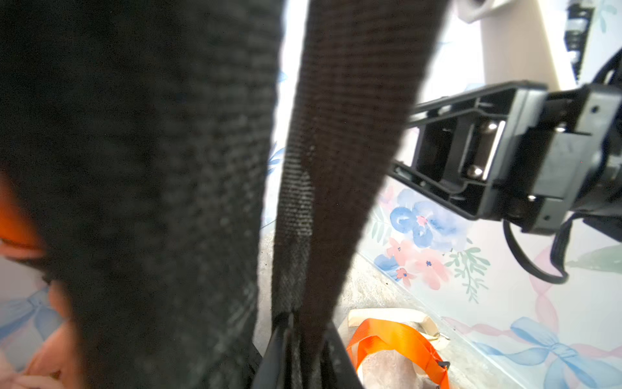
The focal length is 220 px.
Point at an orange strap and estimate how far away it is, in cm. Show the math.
Location: (379, 335)
Opposite edges: (351, 340), (442, 360)
Size in pixels = sqrt((442 - 351)**2 + (360 - 340)**2) = 93 px
Real size ~ 13.8 cm
Distance from the camera = focal length * real size / size in pixels = 220 * 13.8 / 93 = 32.6 cm
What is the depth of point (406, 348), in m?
0.357
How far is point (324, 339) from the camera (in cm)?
7.1
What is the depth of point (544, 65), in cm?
11.4
